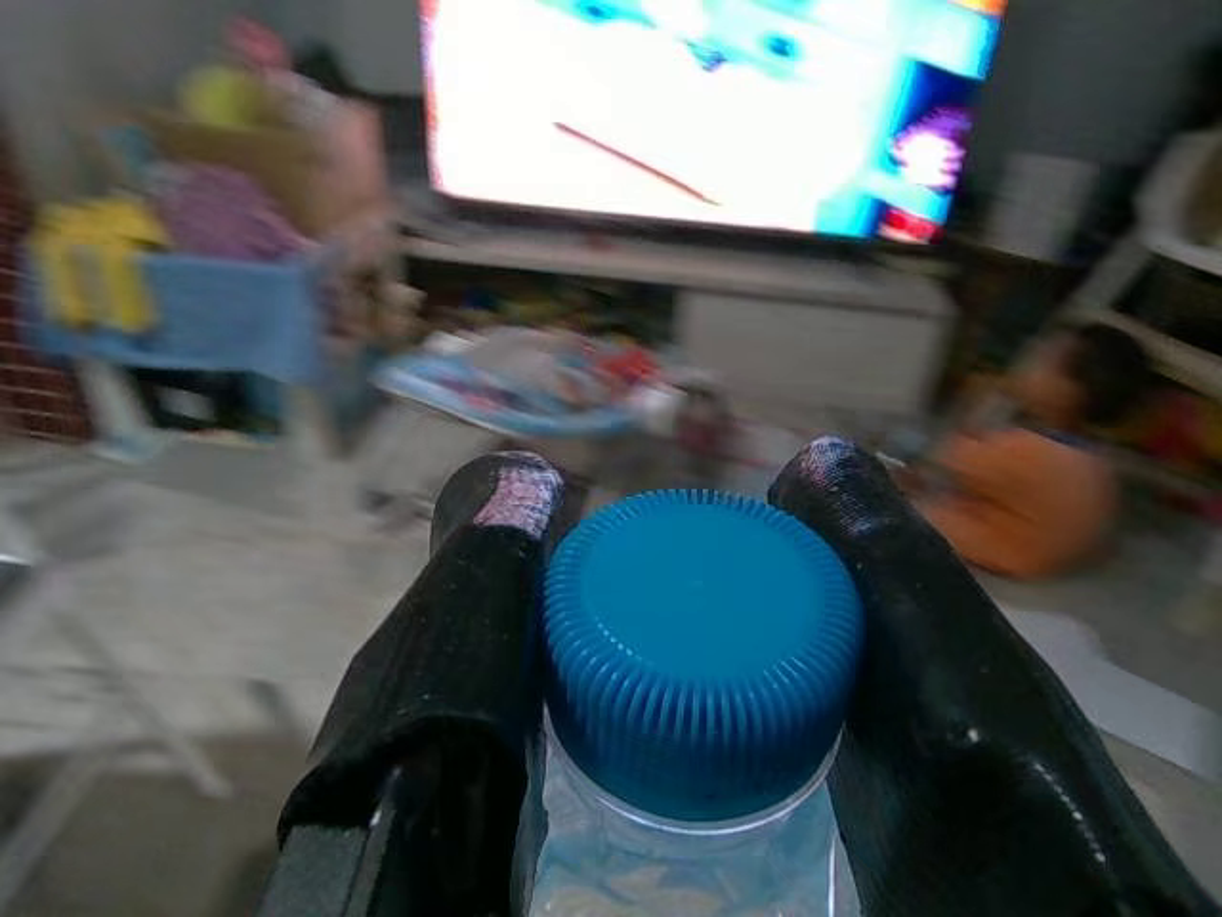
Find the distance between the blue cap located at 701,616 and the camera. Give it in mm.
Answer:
64 mm
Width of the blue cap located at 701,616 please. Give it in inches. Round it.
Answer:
1 in
